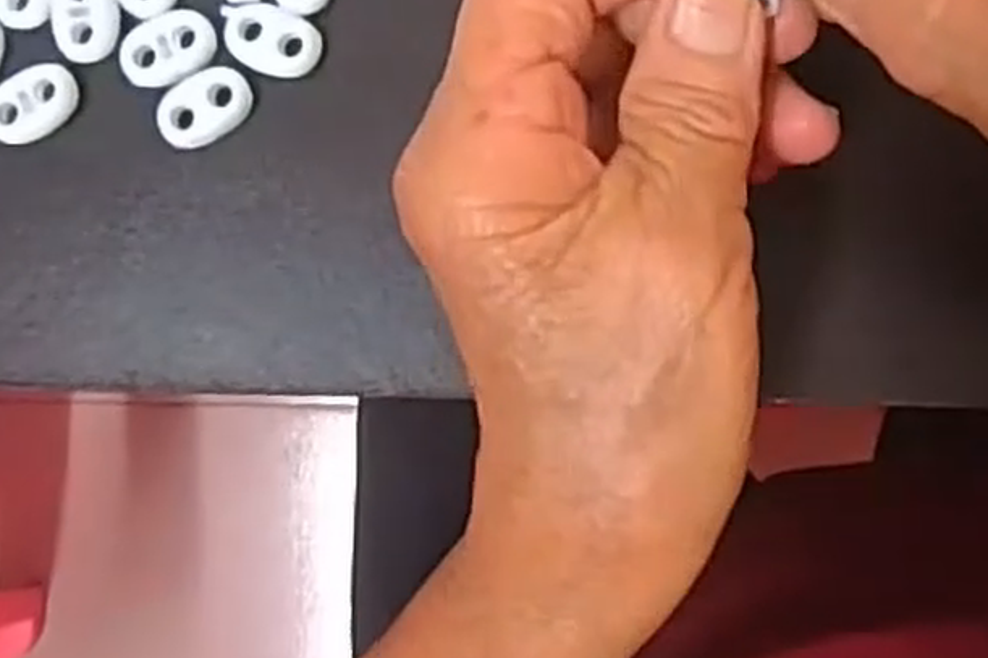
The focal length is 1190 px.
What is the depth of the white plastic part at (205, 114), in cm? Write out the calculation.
Edge pixels: (158, 131), (249, 84)
True size ≈ 2.4 cm
Size in pixels = sqrt((249 - 158)^2 + (131 - 84)^2) = 102 px
Depth = focal length * true size / size in pixels = 1190 * 2.4 / 102 = 28.0 cm
